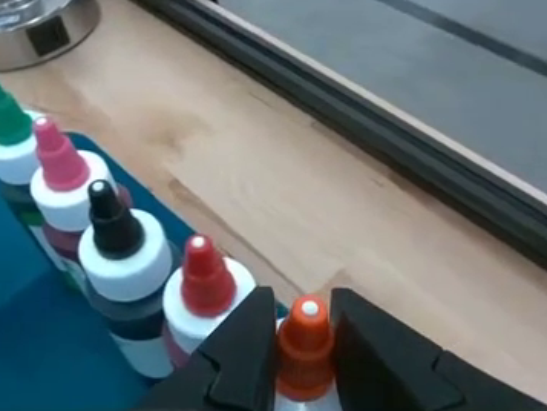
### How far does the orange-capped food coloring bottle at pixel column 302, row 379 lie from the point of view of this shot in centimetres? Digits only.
9.8

